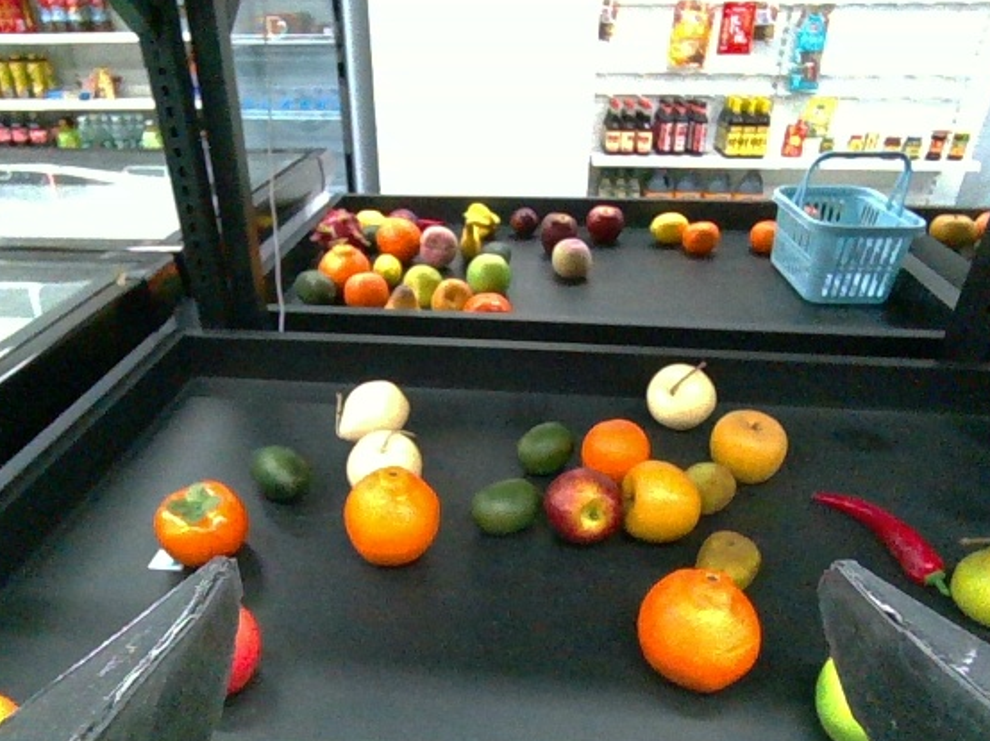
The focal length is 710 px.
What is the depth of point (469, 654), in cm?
64.1
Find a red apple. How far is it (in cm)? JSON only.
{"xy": [585, 504], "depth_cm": 73.9}
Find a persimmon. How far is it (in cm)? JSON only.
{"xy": [202, 522], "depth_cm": 70.5}
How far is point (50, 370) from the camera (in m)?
0.841
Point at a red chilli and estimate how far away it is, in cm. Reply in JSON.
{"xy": [887, 534], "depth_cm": 75.0}
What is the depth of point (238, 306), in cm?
111.6
